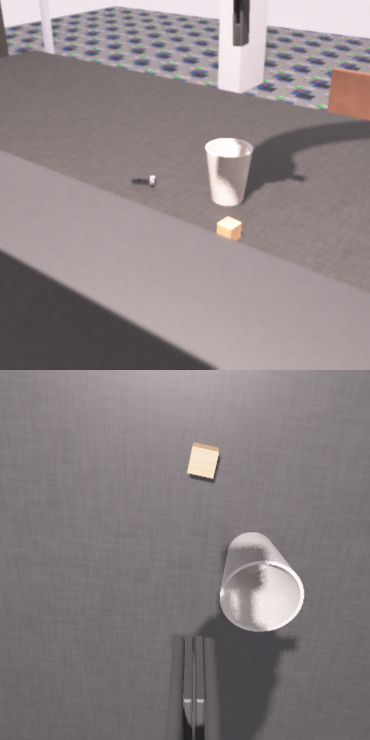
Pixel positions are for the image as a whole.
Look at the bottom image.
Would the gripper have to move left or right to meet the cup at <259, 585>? right
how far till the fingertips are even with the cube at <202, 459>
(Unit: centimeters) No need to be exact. 26 centimeters
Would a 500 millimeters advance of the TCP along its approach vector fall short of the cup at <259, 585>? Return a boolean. false
